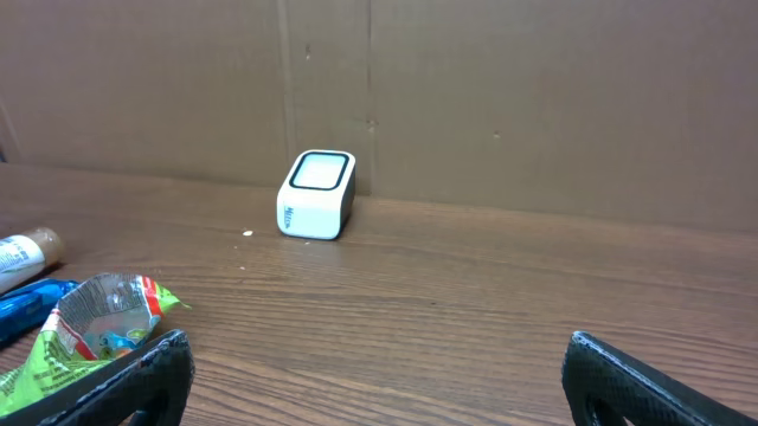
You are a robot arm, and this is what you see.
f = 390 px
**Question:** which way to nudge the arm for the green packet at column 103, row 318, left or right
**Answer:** Left.

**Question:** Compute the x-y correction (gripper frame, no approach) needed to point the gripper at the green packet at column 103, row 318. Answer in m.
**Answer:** Move the gripper 0.221 m left and 0.136 m down.

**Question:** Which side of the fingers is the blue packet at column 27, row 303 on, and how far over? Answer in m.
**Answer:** Roughly 0.322 m left.

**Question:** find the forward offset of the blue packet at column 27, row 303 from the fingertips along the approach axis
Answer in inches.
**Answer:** 8.3 in more.

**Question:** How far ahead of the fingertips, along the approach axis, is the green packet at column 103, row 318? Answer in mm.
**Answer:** 170 mm ahead.

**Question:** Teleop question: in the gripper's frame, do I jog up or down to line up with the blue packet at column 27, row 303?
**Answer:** For pointing at the blue packet at column 27, row 303, the required vertical shift in the gripper frame is down.

